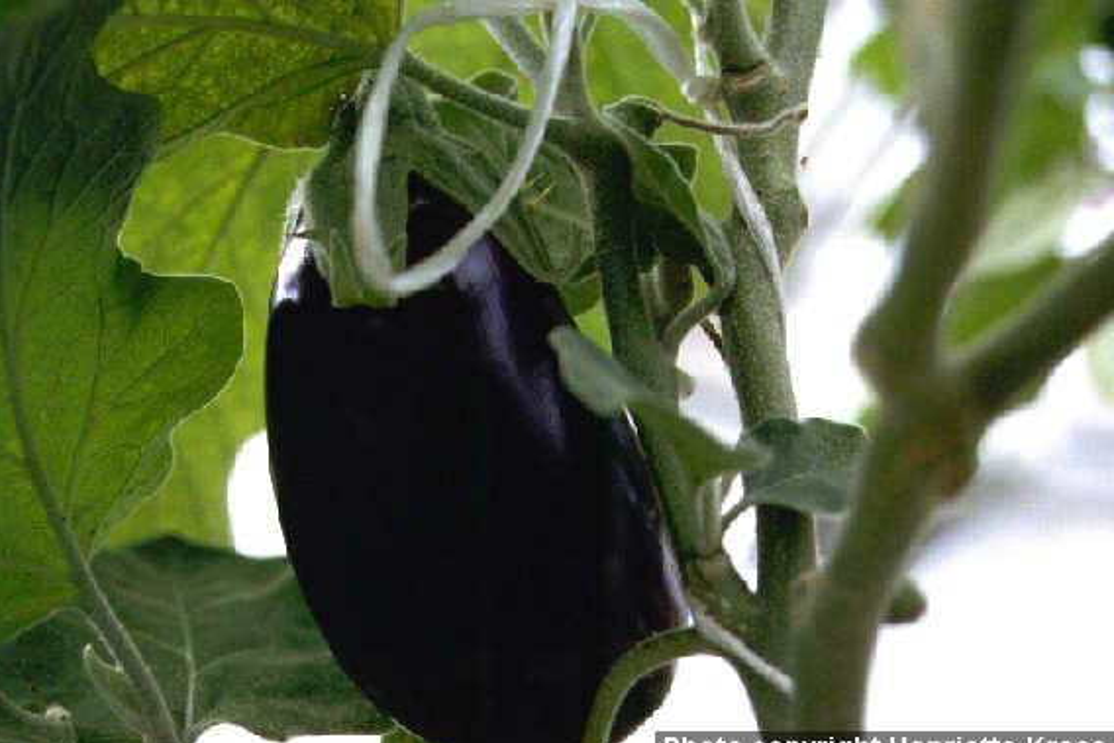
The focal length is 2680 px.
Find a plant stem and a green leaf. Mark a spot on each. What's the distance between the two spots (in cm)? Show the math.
Plant stem: at (636, 332), depth ≈ 65.6 cm
Green leaf: at (189, 651), depth ≈ 83.3 cm
Difference in the image plane ≈ 16.0 cm
Depth difference = 83.3 - 65.6 = 17.7 cm
Distance = √(difference in the image plane² + depth difference²) = √(16.0² + 17.7²) = 23.9 cm
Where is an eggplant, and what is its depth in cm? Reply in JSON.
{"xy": [461, 506], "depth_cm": 66.9}
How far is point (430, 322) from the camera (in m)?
0.682
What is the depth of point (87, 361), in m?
0.708
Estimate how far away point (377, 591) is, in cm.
67.6
